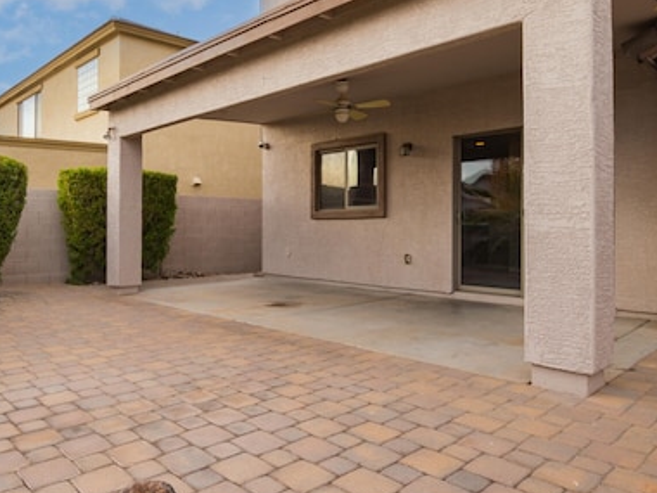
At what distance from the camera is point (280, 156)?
1091 cm

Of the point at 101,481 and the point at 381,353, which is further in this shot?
the point at 381,353

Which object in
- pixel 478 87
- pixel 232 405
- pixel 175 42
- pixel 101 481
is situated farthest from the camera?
pixel 175 42

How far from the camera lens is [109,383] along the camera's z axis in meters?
3.87

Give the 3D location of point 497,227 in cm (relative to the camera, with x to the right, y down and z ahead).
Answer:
(243, -30, 825)

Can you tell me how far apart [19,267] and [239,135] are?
709 cm

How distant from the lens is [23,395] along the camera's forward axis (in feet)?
11.5

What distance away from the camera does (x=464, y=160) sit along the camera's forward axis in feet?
28.2

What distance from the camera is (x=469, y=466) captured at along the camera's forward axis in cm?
291

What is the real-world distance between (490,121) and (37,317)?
22.7ft

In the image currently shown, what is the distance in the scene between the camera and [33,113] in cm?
1620

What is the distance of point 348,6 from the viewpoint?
509cm

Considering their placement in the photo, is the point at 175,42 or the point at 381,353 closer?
the point at 381,353

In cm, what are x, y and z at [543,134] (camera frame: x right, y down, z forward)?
(154, -83, 410)

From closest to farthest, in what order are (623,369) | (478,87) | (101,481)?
(101,481) → (623,369) → (478,87)

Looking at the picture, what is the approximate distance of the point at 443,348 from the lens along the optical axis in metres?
5.36

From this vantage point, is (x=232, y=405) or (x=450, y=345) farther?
(x=450, y=345)

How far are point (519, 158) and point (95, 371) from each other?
255 inches

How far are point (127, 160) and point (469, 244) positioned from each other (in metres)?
5.89

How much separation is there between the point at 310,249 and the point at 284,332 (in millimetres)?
4625

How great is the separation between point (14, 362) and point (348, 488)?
3.33m

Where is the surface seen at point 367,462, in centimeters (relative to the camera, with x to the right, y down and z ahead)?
(18, 112, 285)

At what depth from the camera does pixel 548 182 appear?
13.4 feet
